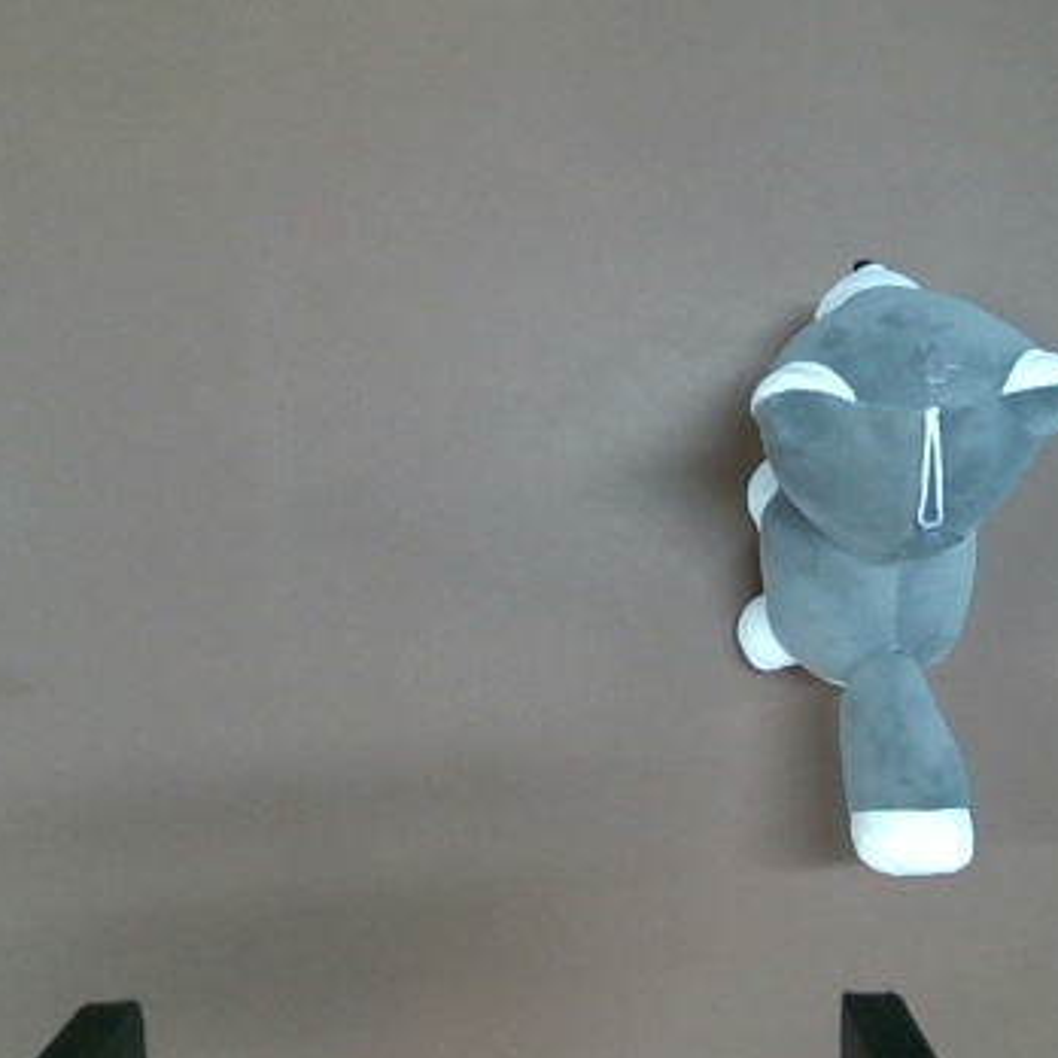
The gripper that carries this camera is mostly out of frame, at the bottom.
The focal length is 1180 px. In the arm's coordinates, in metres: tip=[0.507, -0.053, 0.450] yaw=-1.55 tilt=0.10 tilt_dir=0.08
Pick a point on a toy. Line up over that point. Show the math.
Toy: at (907, 405)
Going straight down, the gripper lands at: (550, 686)
Gap right in the image ≈ 0.146 m
Gap up in the image ≈ 0.124 m
Image right, in the arm's axes = (cos(yaw), sin(yaw)) = (cos(-1.55), sin(-1.55)) = (0.021, -1.000)
Image up, in the arm's axes = (-sin(yaw), cos(yaw)) = (1.000, 0.021)
Move = gap right * image right + gap up * image up = 0.146 * (0.021, -1.000) + 0.124 * (1.000, 0.021) = (0.127, -0.143) m
New position = tip + move = (0.507, -0.053) + (0.127, -0.143) = (0.634, -0.196) m
Distance to move = sqrt(0.127^2 + (-0.143)^2) = 0.191 m
Lined up already (within 0.02 m)? 0.191 >= 0.02, so no
